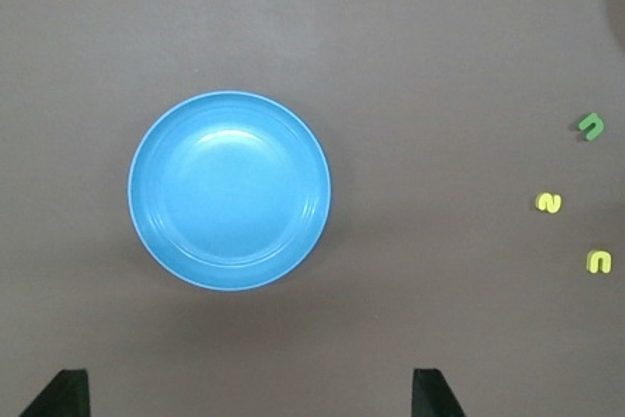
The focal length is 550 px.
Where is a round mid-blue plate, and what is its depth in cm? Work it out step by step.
Location: (231, 174)
Endpoints: (129, 190), (330, 190)
Size in the image = 330 - 129 = 201 px
Real size: about 19.6 cm
Depth = focal length * real size / size in the image = 550 * 19.6 / 201 = 53.6 cm
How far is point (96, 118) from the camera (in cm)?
54.3
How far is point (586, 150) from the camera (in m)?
0.586
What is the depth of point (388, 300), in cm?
58.6
